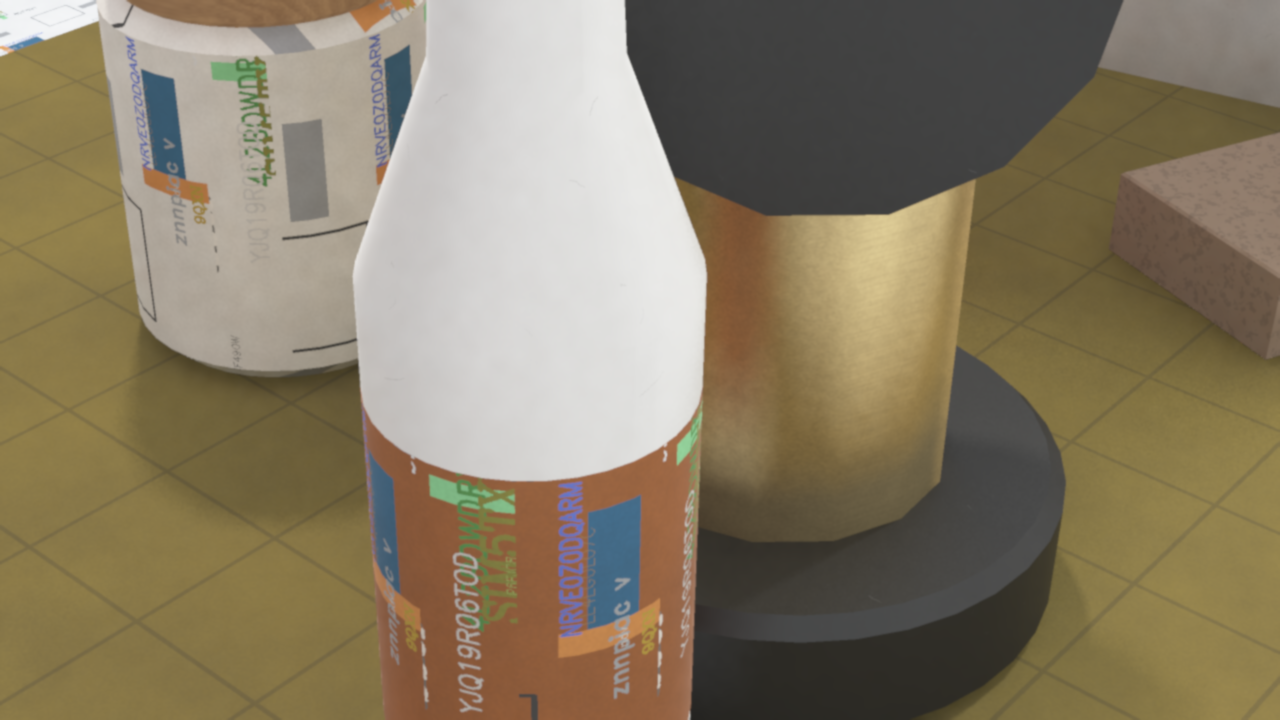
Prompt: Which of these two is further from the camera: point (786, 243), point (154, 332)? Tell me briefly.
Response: Point (154, 332), I'd say.

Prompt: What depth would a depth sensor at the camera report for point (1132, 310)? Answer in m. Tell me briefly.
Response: Around 0.601 m.

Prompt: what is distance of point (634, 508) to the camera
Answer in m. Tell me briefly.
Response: The camera is 0.342 m from point (634, 508).

